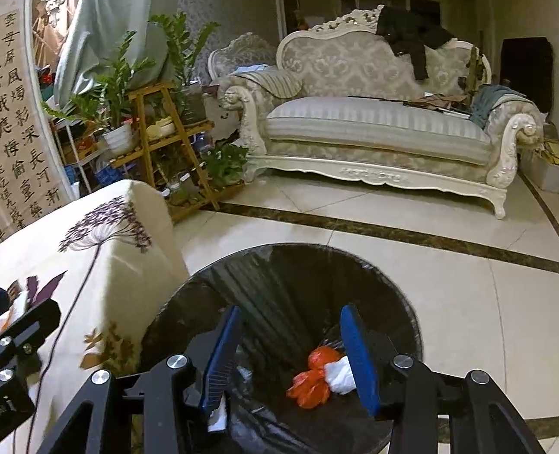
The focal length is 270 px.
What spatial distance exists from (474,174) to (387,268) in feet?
2.481

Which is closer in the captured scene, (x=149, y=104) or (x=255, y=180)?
(x=149, y=104)

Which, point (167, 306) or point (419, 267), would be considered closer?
point (167, 306)

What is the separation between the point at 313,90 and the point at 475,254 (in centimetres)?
152.3

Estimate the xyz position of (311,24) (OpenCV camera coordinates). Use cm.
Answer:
(52.0, -374.0, 384.0)

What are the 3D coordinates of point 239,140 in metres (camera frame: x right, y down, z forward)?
(-0.255, -0.548, 1.614)

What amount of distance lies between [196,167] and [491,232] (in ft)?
5.175

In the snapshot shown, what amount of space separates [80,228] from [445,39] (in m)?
2.220

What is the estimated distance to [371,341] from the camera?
8.4 cm

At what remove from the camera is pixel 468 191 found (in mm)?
1176

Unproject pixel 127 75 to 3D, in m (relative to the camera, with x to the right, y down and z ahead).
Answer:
(-0.733, -0.735, 0.977)

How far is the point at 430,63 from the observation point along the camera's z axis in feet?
4.428

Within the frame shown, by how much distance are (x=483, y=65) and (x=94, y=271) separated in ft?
7.008

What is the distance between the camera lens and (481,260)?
0.937m

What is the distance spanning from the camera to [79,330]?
0.524ft

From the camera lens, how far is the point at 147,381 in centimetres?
6.1

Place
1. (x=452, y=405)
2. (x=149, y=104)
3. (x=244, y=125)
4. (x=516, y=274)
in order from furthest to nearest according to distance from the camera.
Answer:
(x=244, y=125), (x=149, y=104), (x=516, y=274), (x=452, y=405)

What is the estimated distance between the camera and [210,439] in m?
0.194

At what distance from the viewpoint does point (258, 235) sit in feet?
4.126

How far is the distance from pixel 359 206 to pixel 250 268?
114.9 cm

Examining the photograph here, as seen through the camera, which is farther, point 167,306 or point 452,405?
point 167,306

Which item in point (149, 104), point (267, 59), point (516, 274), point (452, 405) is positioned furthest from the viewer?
point (267, 59)

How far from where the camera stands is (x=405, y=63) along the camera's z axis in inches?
56.13
